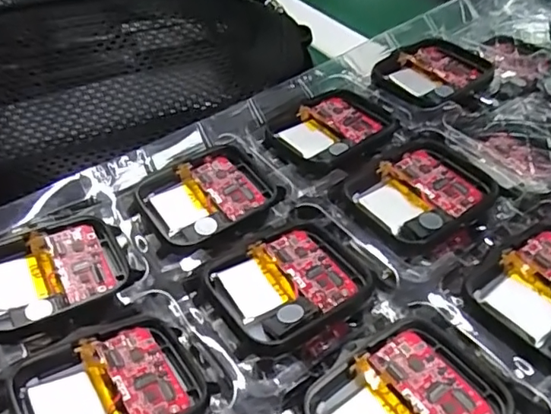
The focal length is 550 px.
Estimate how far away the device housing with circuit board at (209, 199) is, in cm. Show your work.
Endpoints: (148, 225), (264, 174)
Physical span ~ 4.4 cm
Span in the image = sqrt((264 - 148)**2 + (225 - 174)**2) = 127 px
Distance from the camera = focal length * physical span / span in the image = 550 * 4.4 / 127 = 19.1 cm
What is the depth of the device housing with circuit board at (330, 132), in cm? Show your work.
Endpoints: (272, 153), (387, 111)
Physical span ~ 4.7 cm
Span in the image = sqrt((387 - 272)**2 + (153 - 111)**2) = 122 px
Distance from the camera = focal length * physical span / span in the image = 550 * 4.7 / 122 = 21.2 cm
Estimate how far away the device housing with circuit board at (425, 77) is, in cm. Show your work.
Endpoints: (383, 58), (471, 100)
Physical span ~ 4.1 cm
Span in the image = sqrt((471 - 383)**2 + (100 - 58)**2) = 98 px
Distance from the camera = focal length * physical span / span in the image = 550 * 4.1 / 98 = 23.0 cm
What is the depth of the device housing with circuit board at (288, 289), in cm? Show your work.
Endpoints: (227, 325), (351, 251)
Physical span ~ 4.2 cm
Span in the image = sqrt((351 - 227)**2 + (325 - 251)**2) = 144 px
Distance from the camera = focal length * physical span / span in the image = 550 * 4.2 / 144 = 16.0 cm
